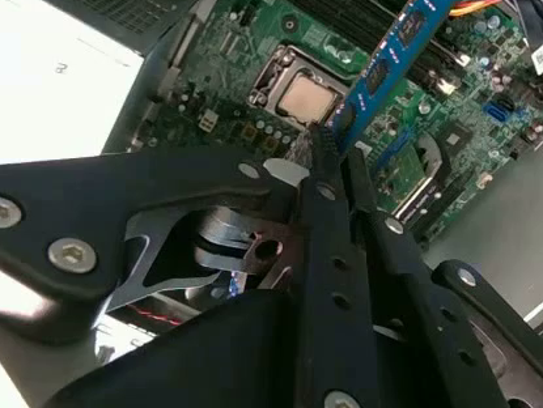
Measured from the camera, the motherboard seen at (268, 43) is 35.1 centimeters away.
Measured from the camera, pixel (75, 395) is 6.2 centimeters away.
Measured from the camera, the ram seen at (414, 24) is 15.5 centimeters away.
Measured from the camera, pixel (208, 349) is 7.6 centimeters away.
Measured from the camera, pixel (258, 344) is 8.1 centimeters away.
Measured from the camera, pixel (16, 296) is 7.1 centimeters away.
